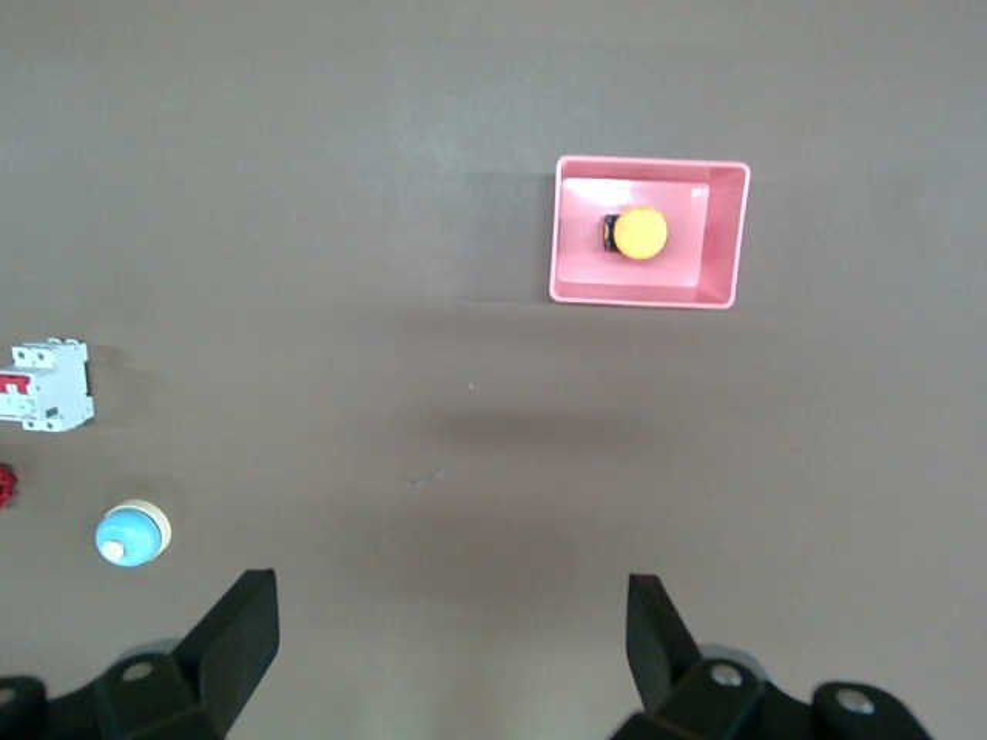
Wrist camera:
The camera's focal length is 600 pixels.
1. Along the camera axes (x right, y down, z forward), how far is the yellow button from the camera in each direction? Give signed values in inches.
[4.2, -4.1, 17.4]
